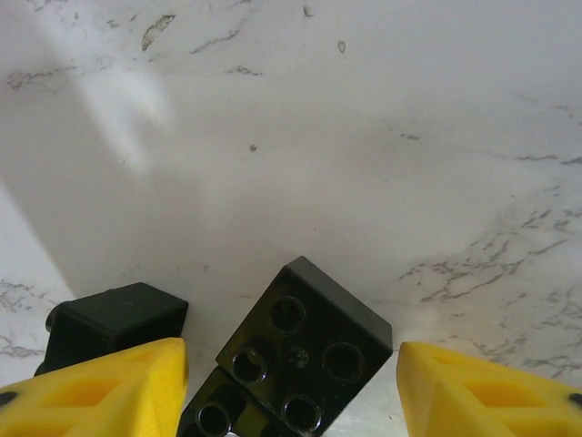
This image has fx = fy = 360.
Which is farther from the spot the photo was taken from, the spot at x=525, y=391 or the spot at x=58, y=55?
The spot at x=58, y=55.

what's the real distance the spot at x=525, y=391 to the spot at x=202, y=226
0.090 m.

What depth would a depth sensor at the camera report for the spot at x=202, y=226?
0.111 m.

So how far away from us is the spot at x=193, y=169 in this picture?
0.111 m.

What depth would a depth sensor at the camera report for the spot at x=212, y=336?
0.112 m.

Check whether the distance from the camera to the spot at x=45, y=171 exceeds 0.2 m. Yes or no?
No.

What distance separates the spot at x=228, y=111 from the camera?
0.107 m.

